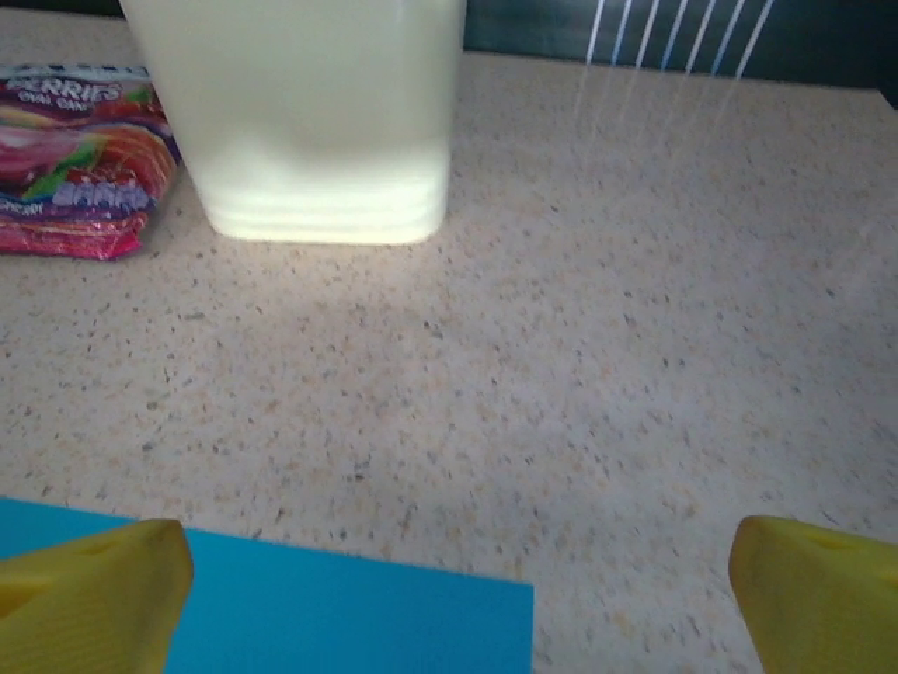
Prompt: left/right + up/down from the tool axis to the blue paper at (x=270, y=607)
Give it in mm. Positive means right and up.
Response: -54, -67

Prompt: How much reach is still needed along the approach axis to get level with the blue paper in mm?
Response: 40

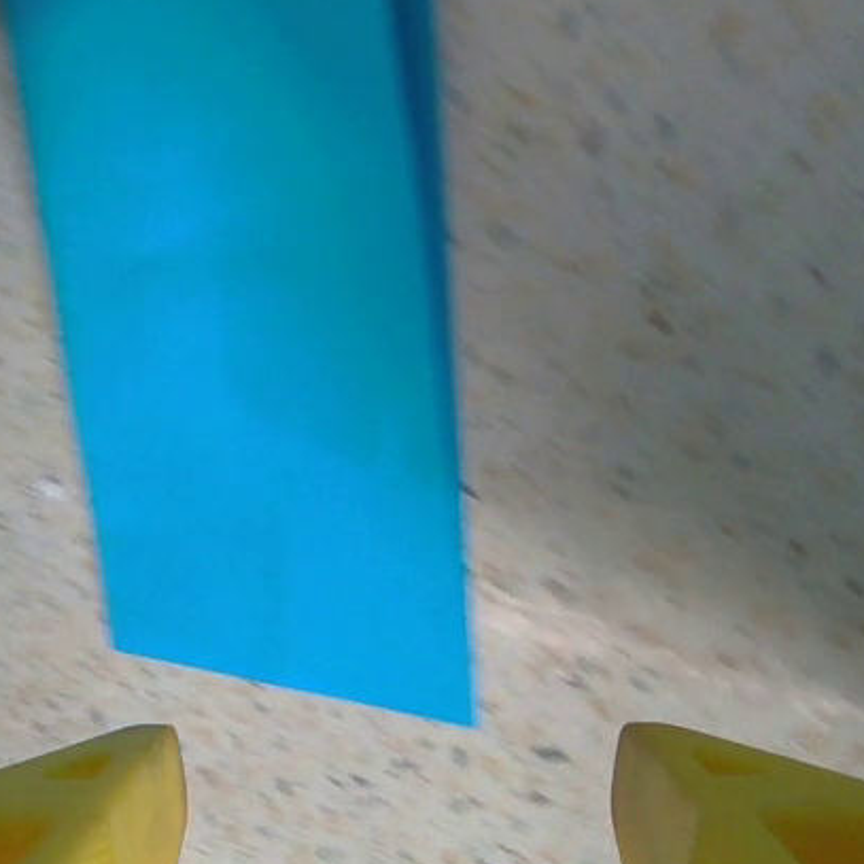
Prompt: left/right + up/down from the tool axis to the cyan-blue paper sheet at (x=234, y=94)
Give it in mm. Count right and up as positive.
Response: -29, 65

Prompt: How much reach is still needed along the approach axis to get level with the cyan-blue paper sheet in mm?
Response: 97

